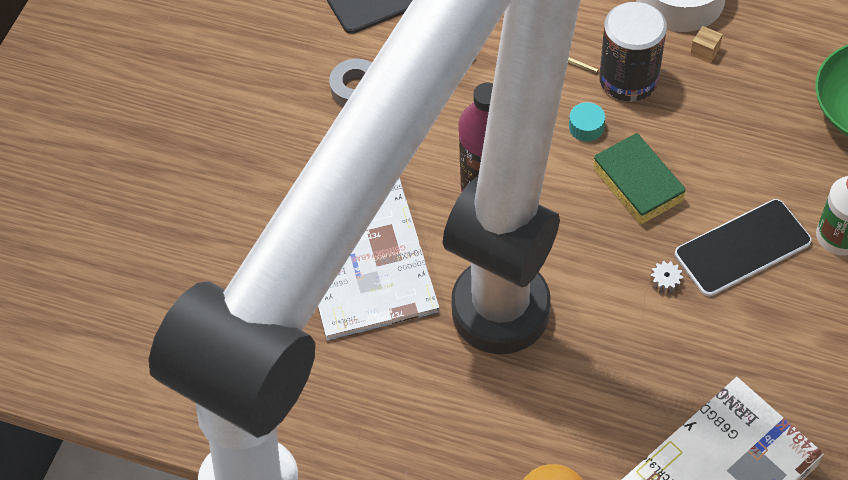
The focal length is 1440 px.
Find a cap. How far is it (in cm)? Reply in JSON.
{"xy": [586, 122], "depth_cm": 175.7}
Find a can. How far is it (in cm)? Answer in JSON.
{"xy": [632, 51], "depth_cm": 171.1}
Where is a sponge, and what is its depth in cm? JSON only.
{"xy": [639, 178], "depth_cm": 170.7}
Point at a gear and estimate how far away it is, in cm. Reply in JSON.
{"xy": [666, 277], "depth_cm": 164.8}
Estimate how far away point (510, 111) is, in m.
1.347
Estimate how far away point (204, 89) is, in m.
1.838
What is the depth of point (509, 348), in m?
1.607
